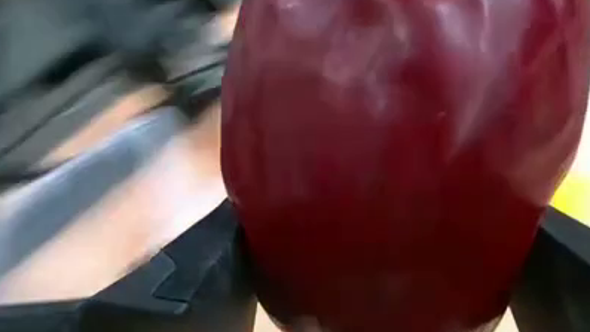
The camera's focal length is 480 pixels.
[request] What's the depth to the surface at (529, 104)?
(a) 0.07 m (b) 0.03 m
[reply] a
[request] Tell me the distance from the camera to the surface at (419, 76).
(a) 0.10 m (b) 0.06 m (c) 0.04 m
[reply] b
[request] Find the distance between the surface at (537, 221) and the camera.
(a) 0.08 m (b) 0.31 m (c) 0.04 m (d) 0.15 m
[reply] a
